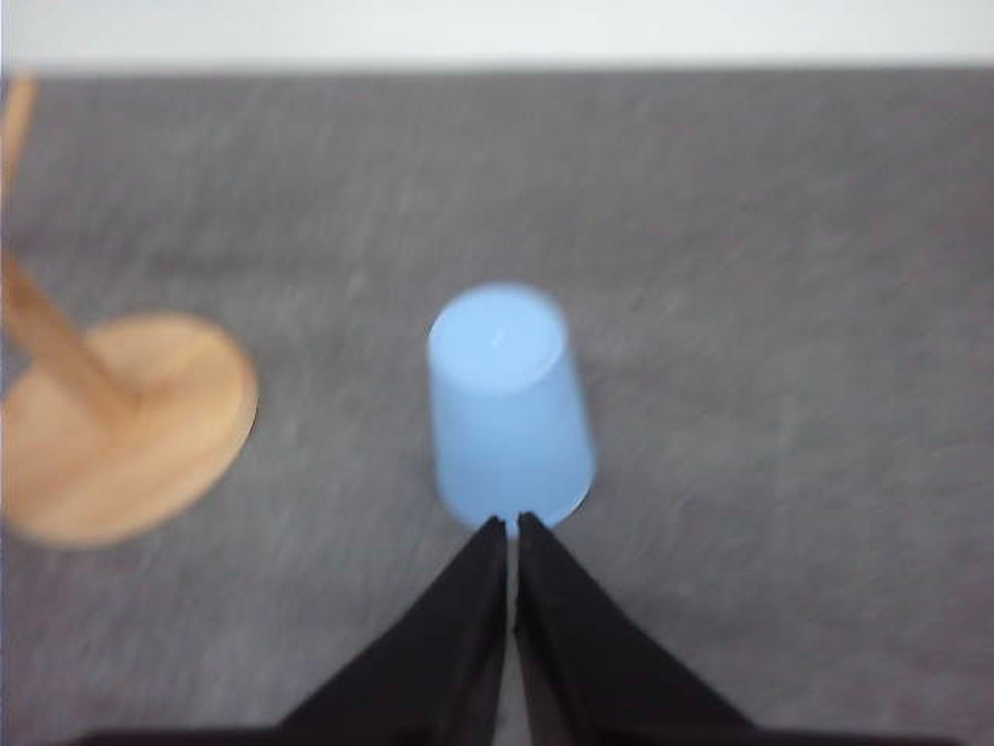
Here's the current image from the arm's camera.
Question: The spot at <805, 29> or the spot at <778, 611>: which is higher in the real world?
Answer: The spot at <805, 29>

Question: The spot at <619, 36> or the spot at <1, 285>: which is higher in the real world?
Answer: The spot at <1, 285>

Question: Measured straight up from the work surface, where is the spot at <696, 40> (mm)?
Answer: 21 millimetres

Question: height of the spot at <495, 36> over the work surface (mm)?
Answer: 25 millimetres

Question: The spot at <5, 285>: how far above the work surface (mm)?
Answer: 115 millimetres

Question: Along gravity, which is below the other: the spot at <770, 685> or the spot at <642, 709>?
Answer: The spot at <770, 685>

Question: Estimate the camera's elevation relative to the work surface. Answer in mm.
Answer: 330 millimetres

